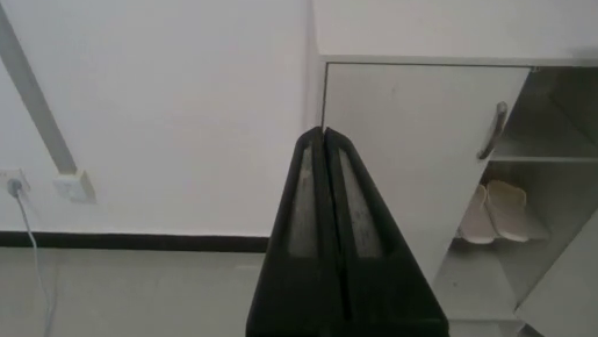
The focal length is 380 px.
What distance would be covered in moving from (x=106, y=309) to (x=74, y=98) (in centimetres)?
59.3

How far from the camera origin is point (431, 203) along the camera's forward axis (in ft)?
2.097

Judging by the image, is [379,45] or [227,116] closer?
[379,45]

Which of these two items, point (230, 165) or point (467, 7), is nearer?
point (467, 7)

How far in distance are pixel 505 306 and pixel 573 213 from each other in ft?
1.044

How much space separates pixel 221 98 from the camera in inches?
32.66

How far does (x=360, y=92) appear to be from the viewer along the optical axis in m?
0.484

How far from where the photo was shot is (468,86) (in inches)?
19.24

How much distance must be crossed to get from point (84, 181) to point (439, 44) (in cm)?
90.6

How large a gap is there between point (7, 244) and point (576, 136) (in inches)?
59.52

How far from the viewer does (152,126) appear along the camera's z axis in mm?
879

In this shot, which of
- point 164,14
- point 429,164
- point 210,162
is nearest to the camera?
point 429,164

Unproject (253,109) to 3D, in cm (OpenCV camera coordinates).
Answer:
(-10.2, -13.1, 85.0)

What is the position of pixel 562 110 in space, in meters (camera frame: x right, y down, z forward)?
(0.543, -0.119, 0.791)

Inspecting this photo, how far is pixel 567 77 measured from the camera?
0.782 metres

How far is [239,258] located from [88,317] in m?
0.434

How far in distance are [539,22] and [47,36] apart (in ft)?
2.849

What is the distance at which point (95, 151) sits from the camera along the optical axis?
92.8cm

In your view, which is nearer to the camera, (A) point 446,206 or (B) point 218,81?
(A) point 446,206

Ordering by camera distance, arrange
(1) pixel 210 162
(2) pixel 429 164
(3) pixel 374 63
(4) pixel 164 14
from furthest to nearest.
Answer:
(1) pixel 210 162, (4) pixel 164 14, (2) pixel 429 164, (3) pixel 374 63

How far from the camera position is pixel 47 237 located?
44.84 inches

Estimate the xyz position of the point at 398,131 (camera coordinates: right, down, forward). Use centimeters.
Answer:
(13.8, -5.1, 53.1)

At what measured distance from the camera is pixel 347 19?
0.540 metres
